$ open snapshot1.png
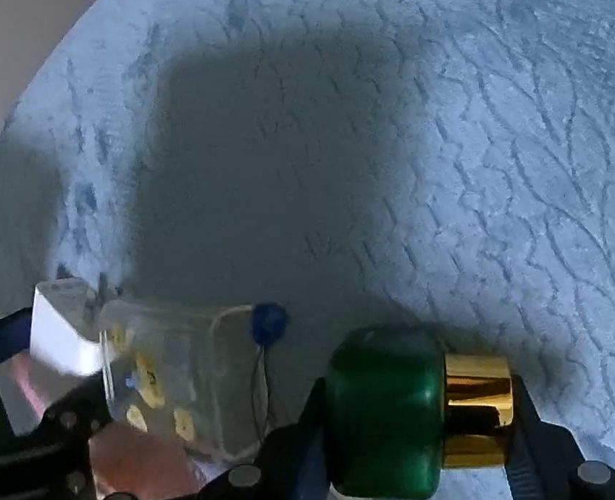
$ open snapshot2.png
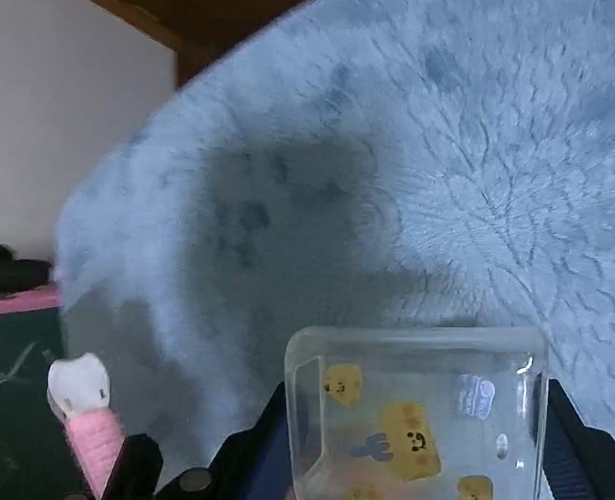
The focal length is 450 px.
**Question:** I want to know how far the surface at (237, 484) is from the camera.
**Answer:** The depth is 7.7 centimeters.

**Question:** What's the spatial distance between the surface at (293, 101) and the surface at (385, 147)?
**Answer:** It comes to 6.0 centimeters.

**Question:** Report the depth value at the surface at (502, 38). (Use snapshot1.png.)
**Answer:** Depth: 10.4 centimeters.

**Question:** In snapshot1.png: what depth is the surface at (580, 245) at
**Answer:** 9.8 centimeters, roughly.

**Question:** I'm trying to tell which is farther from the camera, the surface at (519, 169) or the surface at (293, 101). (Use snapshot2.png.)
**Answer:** The surface at (293, 101) is the more distant one.

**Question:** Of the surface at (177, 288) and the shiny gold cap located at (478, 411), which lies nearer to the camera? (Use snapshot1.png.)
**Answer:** The shiny gold cap located at (478, 411) is closest.

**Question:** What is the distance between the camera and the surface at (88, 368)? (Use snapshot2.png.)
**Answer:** Depth: 17.0 centimeters.

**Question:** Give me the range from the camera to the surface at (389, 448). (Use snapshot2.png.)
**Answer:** I'd estimate 9.5 centimeters.

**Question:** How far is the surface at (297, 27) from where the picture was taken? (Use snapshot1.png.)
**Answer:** The surface at (297, 27) sits about 13.4 centimeters away.

